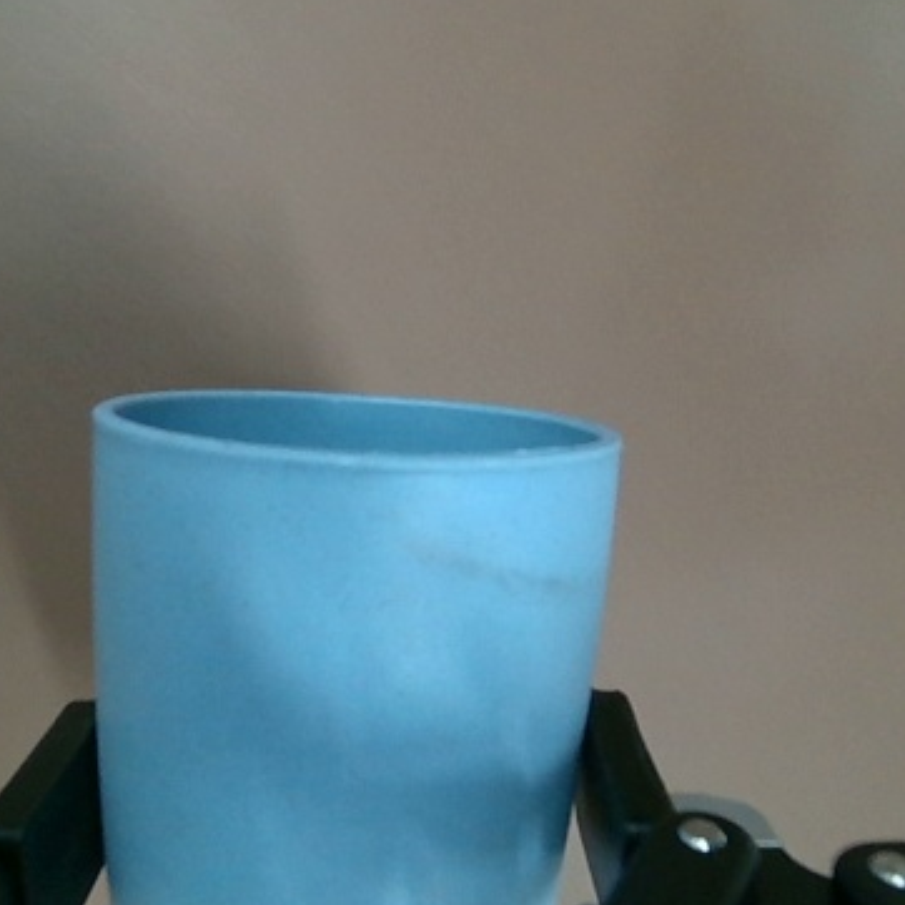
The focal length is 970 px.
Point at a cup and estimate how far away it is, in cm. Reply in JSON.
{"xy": [352, 585], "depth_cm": 11.3}
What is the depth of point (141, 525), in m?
0.121
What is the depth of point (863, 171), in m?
0.313
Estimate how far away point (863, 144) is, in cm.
31.4
